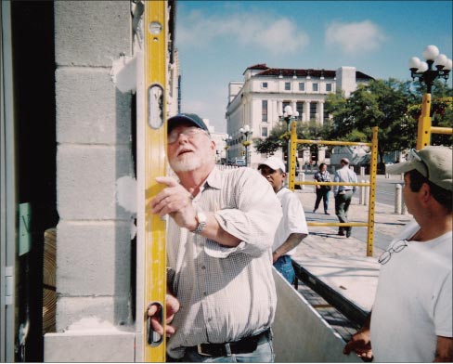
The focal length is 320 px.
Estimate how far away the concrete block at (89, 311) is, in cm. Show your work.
Edges: (56, 313), (130, 313)
Physical span ≈ 31.2 cm
Apparent span = 130 − 56 = 74 px
Distance from the camera = focal length × physical span / apparent span = 320 × 31.2 / 74 = 134.9 cm
